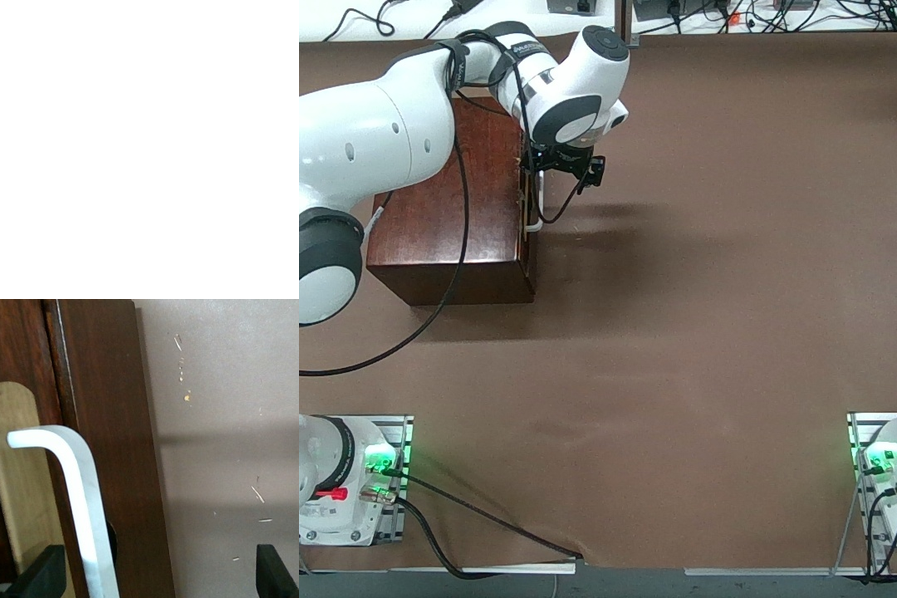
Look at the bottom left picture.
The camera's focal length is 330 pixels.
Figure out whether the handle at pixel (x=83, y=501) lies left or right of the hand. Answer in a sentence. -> To center on the handle at pixel (x=83, y=501), the arm must translate left.
